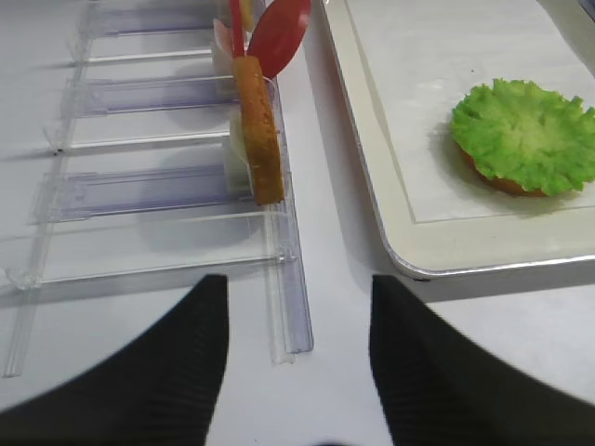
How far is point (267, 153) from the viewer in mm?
266

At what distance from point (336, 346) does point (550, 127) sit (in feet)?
0.786

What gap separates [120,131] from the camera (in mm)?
382

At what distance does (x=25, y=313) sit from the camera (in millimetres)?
293

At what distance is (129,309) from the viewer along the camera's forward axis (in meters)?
0.295

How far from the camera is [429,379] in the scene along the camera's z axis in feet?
0.244

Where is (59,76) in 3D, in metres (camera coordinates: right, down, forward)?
(-0.219, -0.115, 0.421)

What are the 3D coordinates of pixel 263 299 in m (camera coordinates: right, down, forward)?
(-0.023, 0.064, 0.299)

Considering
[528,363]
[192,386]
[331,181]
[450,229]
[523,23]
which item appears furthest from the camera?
[523,23]

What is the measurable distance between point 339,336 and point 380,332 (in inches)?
7.37

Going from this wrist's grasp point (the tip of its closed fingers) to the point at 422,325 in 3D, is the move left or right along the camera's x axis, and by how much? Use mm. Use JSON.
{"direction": "right", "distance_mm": 23}

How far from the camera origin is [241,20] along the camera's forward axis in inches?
13.47

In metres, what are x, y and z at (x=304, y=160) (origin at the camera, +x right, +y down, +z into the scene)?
(0.005, -0.033, 0.366)

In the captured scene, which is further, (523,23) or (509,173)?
(523,23)

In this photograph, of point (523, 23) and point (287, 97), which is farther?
point (523, 23)

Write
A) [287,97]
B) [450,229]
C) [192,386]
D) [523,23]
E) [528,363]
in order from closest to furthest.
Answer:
[192,386] < [528,363] < [450,229] < [287,97] < [523,23]

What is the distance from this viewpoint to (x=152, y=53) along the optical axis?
1.442 feet

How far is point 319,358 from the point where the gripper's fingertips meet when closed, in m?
0.171

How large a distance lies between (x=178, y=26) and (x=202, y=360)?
438 mm

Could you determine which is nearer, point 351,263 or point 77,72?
point 351,263

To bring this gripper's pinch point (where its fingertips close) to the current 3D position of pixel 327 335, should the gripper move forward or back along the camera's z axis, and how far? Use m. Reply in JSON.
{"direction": "forward", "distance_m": 0.165}

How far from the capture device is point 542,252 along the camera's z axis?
31.9 cm

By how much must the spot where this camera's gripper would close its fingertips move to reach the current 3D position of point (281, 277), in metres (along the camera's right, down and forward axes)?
(-0.013, 0.023, 0.187)

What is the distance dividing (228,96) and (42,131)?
0.514ft

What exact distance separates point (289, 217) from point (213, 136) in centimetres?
10.4

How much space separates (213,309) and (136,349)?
0.023 m

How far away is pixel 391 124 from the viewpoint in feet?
1.264
